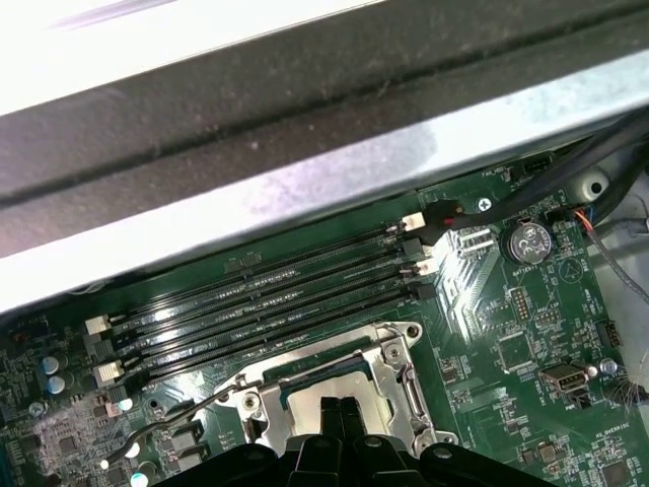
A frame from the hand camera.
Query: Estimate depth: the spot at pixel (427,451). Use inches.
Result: 4.2 in
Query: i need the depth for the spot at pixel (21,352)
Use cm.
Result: 18.3 cm
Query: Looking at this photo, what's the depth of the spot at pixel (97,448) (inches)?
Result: 7.2 in
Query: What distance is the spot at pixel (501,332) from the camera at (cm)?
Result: 19.4 cm
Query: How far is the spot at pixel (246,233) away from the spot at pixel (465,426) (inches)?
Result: 7.4 in
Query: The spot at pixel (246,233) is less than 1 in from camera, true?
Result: no
